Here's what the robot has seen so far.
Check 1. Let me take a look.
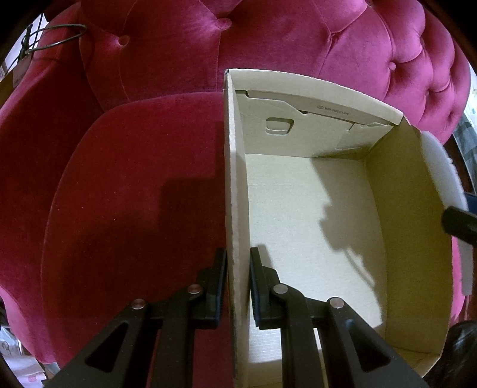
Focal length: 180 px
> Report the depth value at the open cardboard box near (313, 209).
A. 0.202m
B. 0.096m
A
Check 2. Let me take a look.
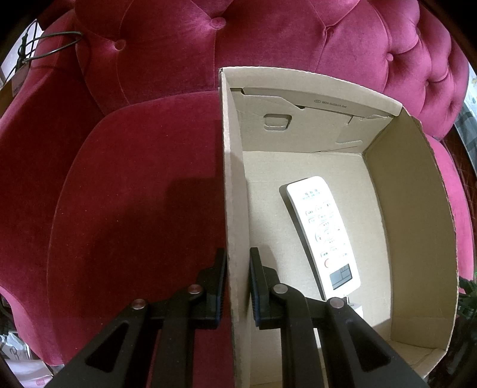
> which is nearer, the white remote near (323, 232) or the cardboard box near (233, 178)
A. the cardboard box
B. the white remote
A
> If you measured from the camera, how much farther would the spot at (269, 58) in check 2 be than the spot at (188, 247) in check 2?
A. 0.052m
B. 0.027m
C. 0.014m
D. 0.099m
A
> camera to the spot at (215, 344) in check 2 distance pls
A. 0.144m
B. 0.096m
A
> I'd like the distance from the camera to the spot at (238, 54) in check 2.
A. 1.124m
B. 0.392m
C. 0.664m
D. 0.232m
D
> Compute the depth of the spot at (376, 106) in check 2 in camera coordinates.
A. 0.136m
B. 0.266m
A
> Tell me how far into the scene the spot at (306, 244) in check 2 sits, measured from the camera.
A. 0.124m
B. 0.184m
B
